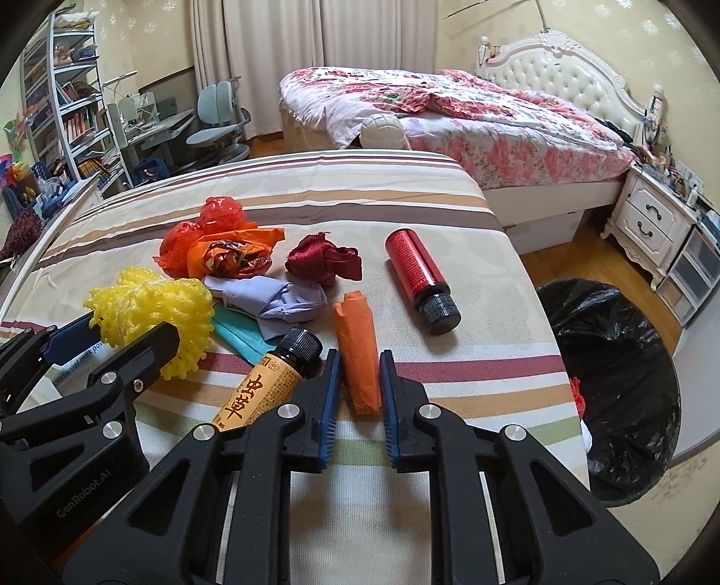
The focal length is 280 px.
(1) Suppose a radar at the camera lens pinged once. Would the echo off the dark red cloth scrap at <324, 259> arrive after the echo off the desk chair at <221, 122>?
Solution: no
(2) After rotating the frame by 180°, which direction from the red bottle at <416, 270>, right or left, would you look to find the yellow-labelled bottle at <270, 383>?
Solution: right
(3) Would you need to add to the desk chair at <221, 122>'s x-coordinate to reach the centre's x?
Solution: yes
